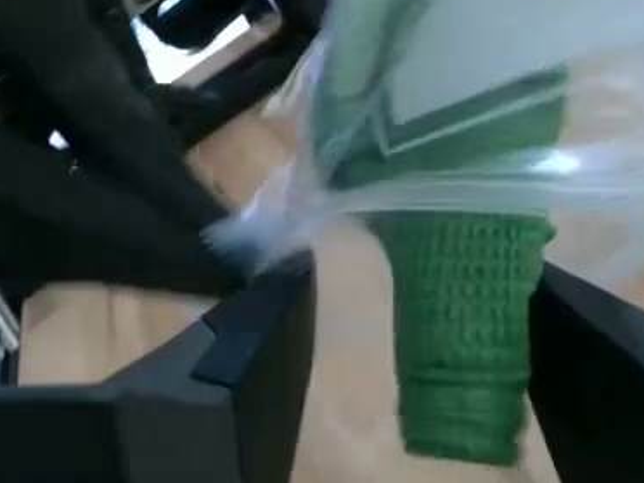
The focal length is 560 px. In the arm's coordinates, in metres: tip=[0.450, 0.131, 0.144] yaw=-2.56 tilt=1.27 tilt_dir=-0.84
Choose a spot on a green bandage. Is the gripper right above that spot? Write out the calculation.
Green bandage: at (464, 329)
Going straight down, the gripper lands at: (415, 268)
Offset right in the picture: about 0.011 m
Offset up in the picture: about -0.025 m
Picture right, in the arm's axes = (cos(yaw), sin(yaw)) = (cos(-2.56), sin(-2.56)) = (-0.836, -0.549)
Picture up, in the arm's axes = (-sin(yaw), cos(yaw)) = (0.549, -0.836)
Move = offset right * picture right + offset up * picture up = 0.011 * (-0.836, -0.549) + (-0.025) * (0.549, -0.836) = (-0.023, 0.015) m
Goal = tip + move = (0.450, 0.131) + (-0.023, 0.015) = (0.427, 0.146) m
Distance to move = sqrt((-0.023)^2 + 0.015^2) = 0.027 m
Lined up (within 0.02 m)? 0.027 >= 0.02, so no
